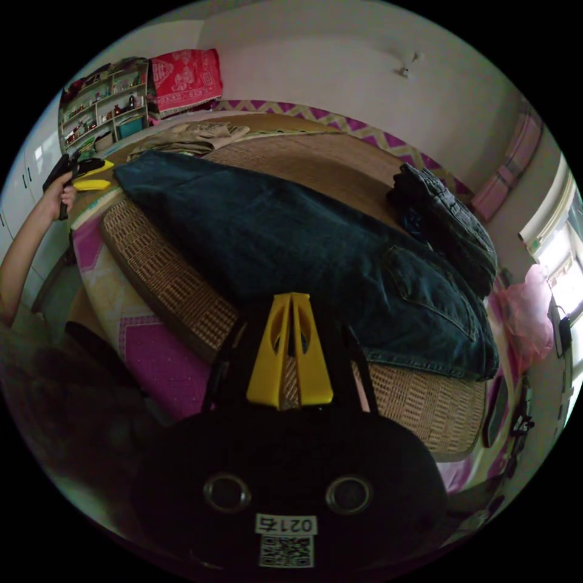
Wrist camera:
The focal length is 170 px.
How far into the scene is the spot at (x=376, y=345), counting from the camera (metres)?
That's 0.229 metres.
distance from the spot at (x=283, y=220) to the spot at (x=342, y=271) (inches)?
Estimated: 6.1 inches.
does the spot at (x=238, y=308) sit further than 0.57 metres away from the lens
no
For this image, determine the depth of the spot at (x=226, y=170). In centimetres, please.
It's about 39.9 centimetres away.
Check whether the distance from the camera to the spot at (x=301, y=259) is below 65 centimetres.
yes
